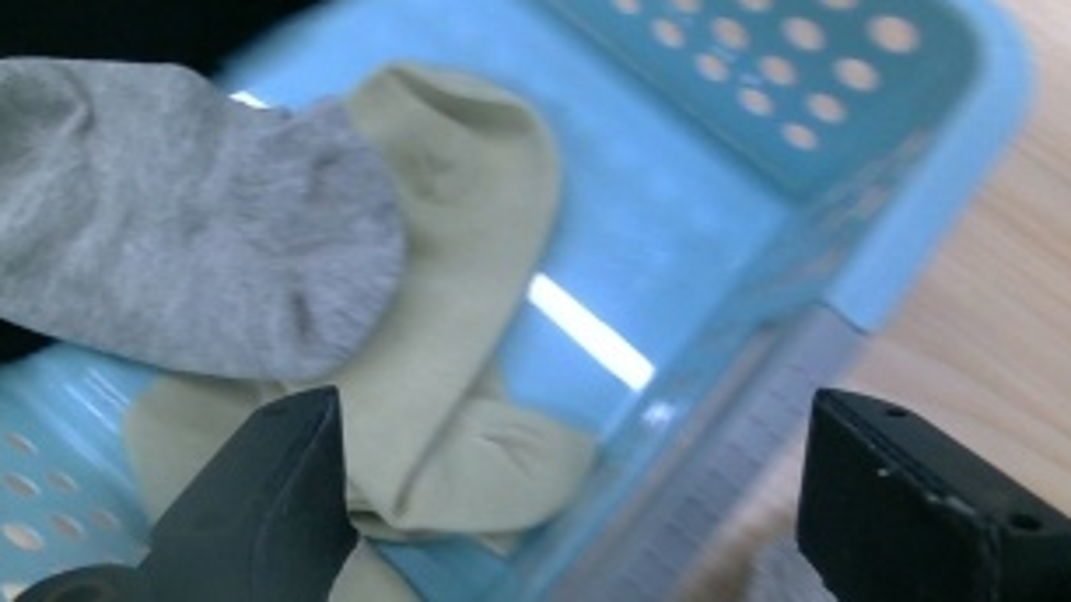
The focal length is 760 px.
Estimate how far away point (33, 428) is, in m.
0.208
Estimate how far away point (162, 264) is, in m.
0.209
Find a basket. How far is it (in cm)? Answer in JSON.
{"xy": [782, 106], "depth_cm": 19.6}
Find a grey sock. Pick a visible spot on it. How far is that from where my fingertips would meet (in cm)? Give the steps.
Where the fingertips would meet: pixel (566, 435), depth ~ 11.2 cm
Grey sock: pixel (148, 218), depth ~ 20.9 cm
Forward = object depth - fingertip depth = 20.9 - 11.2 = 9.7 cm
Right of the fingertips ~ -10.7 cm
Down from the fingertips ~ -5.4 cm
Straight-line distance = sqrt(forward**2 + right**2 + down**2) = sqrt(9.7**2 + (-10.7)**2 + (-5.4)**2) = 15.4 cm
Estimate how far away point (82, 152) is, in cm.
21.4
